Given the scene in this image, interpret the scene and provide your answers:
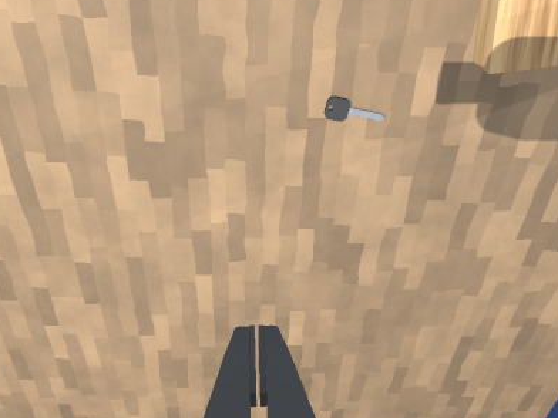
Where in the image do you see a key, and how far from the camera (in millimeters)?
(346, 110), 378 millimeters

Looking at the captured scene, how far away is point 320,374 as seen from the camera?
563mm

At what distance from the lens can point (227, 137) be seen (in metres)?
0.390

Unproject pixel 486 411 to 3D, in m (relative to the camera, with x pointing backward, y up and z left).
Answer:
(-0.618, -0.264, -0.269)

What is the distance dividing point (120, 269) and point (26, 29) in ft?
0.725

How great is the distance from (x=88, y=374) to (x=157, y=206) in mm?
253

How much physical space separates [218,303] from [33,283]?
0.180 metres

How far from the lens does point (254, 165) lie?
1.330 feet

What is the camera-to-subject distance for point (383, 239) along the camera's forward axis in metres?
0.454

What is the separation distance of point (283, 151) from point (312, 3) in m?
0.114

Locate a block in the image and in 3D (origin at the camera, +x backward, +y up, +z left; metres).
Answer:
[525, 23], at (-0.321, 0.121, -0.161)

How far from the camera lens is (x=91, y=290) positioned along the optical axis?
18.73 inches

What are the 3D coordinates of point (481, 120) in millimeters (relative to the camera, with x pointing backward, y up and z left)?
(-390, 71, -162)

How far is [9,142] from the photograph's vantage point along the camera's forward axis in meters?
0.386

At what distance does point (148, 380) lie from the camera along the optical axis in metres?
0.556

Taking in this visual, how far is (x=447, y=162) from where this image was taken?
16.18 inches
